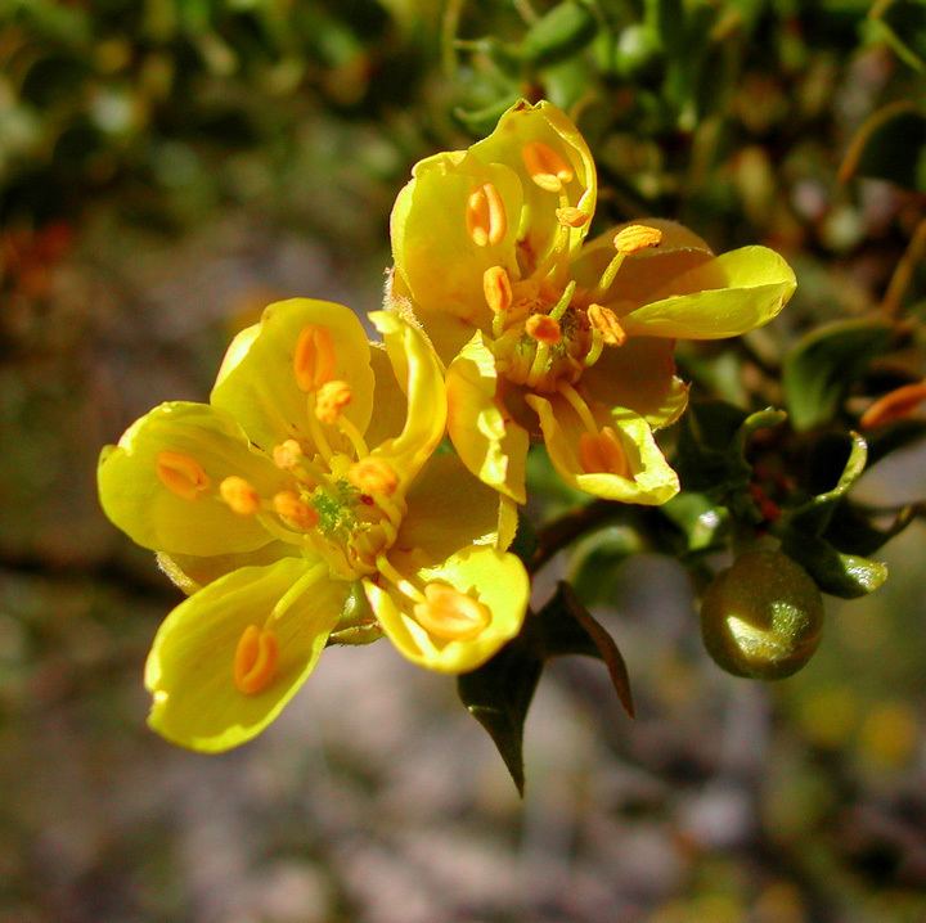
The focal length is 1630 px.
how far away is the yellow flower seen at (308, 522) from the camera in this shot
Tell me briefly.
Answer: The camera is 0.070m from the yellow flower seen at (308, 522).
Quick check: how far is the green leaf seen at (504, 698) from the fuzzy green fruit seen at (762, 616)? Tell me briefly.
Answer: Roughly 0.011m.
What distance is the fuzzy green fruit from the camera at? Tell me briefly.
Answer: I'd say 0.064m.
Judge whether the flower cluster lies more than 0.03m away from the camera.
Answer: Yes.
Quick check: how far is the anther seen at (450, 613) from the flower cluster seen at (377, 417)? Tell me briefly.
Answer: Best guess: 0.011m.
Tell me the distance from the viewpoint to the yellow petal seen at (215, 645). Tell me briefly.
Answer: 0.067m, roughly.
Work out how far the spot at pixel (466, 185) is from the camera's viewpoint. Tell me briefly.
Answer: It's about 0.069m away.
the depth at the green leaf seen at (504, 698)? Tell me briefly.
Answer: That's 0.066m.
